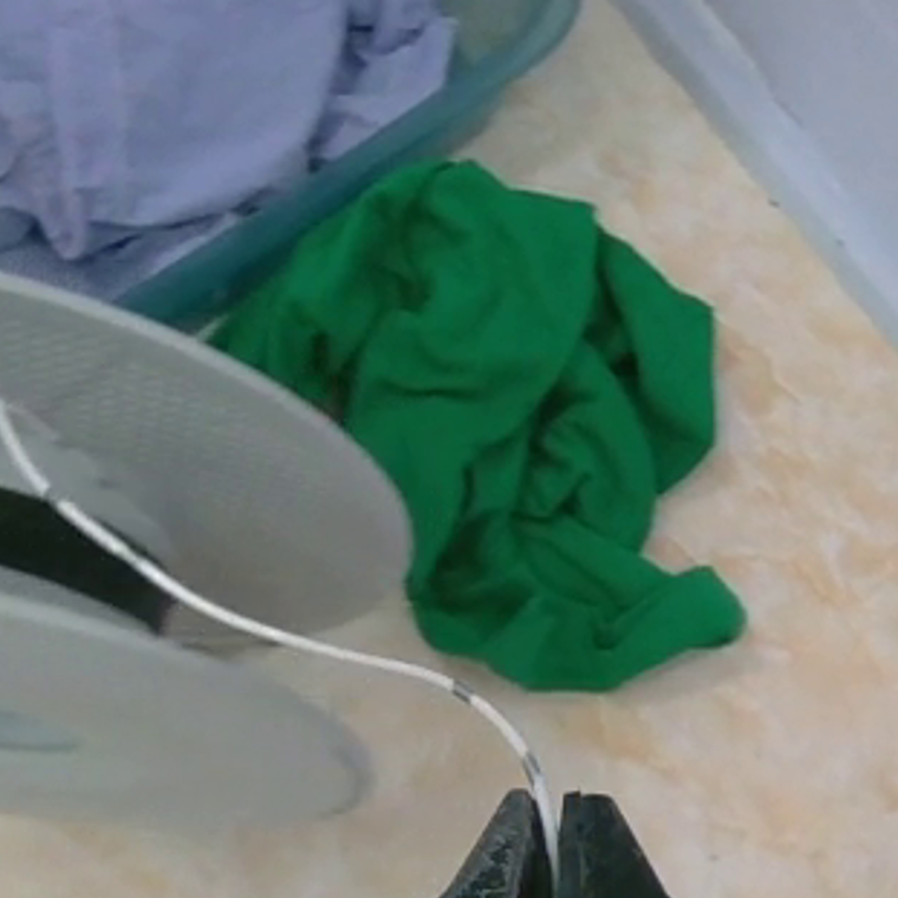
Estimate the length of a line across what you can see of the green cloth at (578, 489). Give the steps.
True size ~ 23.0 cm
Edges: (367, 195), (693, 648)
Size in pixels = sqrt((693 - 367)**2 + (648 - 195)**2) = 558 px
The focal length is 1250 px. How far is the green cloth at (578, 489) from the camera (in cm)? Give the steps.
Distance = focal length * true size / size in pixels = 1250 * 23.0 / 558 = 51.5 cm
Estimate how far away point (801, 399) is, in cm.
62.2
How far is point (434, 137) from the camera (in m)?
0.537
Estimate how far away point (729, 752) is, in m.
0.550
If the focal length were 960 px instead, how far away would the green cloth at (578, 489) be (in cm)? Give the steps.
Distance = focal length * true size / size in pixels = 960 * 23.0 / 558 = 39.6 cm
